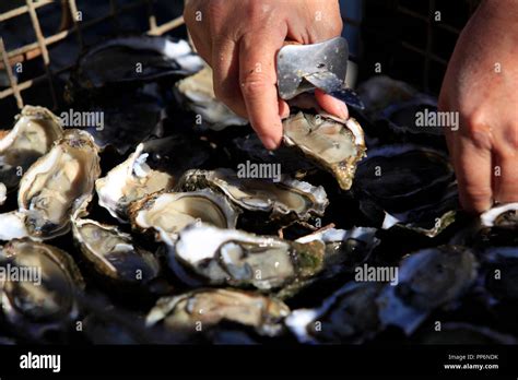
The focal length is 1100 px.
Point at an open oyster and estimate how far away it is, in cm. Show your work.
Location: (244, 258)
Endpoints: (168, 250), (321, 265)
Size in pixels = sqrt((321 - 168)**2 + (265 - 250)**2) = 154 px
Physical size ~ 10.0 cm
Depth = focal length * physical size / size in pixels = 1100 * 10.0 / 154 = 71.4 cm
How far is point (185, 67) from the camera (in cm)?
93.7
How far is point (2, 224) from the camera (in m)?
0.777
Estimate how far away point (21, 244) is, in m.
0.733
